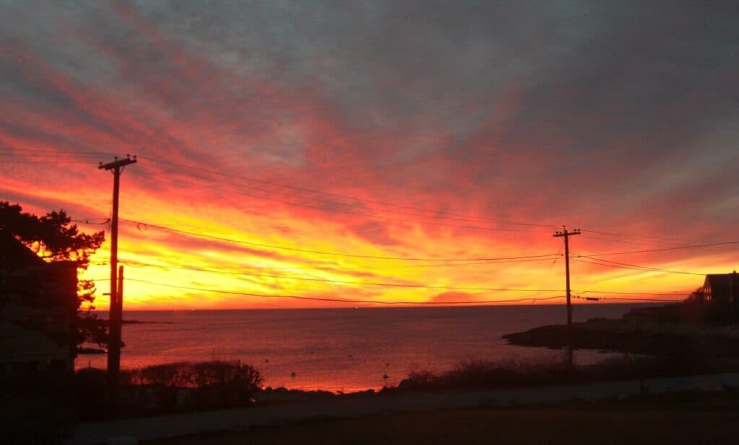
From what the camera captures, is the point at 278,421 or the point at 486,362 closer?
the point at 278,421

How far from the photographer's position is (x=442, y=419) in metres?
19.4

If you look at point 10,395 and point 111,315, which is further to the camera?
point 111,315

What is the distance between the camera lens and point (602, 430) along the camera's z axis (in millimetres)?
16250

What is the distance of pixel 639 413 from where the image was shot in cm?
2061

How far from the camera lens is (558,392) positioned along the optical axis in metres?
30.7

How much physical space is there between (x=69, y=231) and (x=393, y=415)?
1202cm

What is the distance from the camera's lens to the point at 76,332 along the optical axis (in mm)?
21672

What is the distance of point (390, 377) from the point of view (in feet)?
193

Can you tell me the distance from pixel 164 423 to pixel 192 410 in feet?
15.0

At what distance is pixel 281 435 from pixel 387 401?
427 inches

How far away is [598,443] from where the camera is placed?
14188 millimetres

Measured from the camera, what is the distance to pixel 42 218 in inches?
795

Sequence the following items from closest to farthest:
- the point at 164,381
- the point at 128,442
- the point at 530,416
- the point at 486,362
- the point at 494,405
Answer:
the point at 128,442 → the point at 530,416 → the point at 494,405 → the point at 164,381 → the point at 486,362

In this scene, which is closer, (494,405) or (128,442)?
(128,442)

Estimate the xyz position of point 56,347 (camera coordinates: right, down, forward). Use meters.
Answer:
(-11.50, 4.62, 24.19)

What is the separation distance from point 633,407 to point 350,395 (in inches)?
563

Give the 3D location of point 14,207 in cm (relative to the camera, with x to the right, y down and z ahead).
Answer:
(-1064, -45, 1975)

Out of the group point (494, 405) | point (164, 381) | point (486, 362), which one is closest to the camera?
point (494, 405)

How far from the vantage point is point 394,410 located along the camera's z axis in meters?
23.5

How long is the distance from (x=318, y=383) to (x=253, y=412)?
103 feet

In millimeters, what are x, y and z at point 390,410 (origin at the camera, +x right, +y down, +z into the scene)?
(740, 6749, 23672)

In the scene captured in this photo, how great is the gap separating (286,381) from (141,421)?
122 ft
